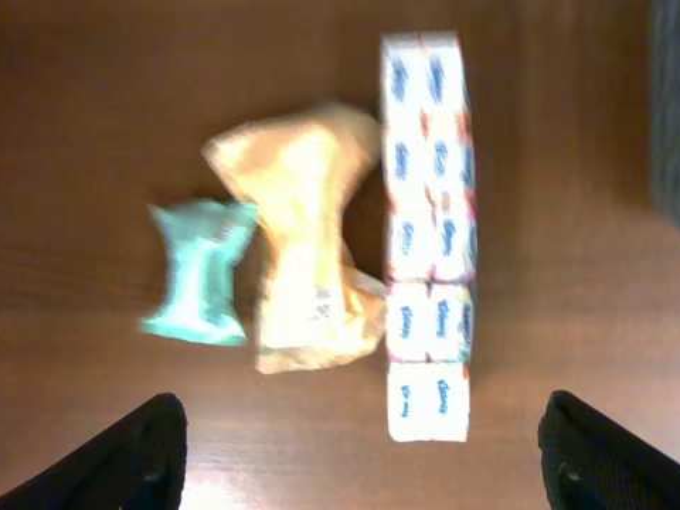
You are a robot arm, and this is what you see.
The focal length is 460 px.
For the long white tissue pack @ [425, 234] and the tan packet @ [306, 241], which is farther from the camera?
Of the pair the long white tissue pack @ [425, 234] and the tan packet @ [306, 241], the one farther out is the tan packet.
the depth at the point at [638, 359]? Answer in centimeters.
The point at [638, 359] is at a depth of 34 cm.
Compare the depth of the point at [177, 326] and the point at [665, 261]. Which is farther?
Between the point at [177, 326] and the point at [665, 261], the more distant from the lens is the point at [177, 326].
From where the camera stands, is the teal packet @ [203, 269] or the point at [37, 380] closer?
Weighing the teal packet @ [203, 269] against the point at [37, 380] for camera distance, the nearer is the teal packet @ [203, 269].
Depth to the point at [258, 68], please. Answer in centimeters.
The range from the camera to the point at [258, 68] is 42 cm.
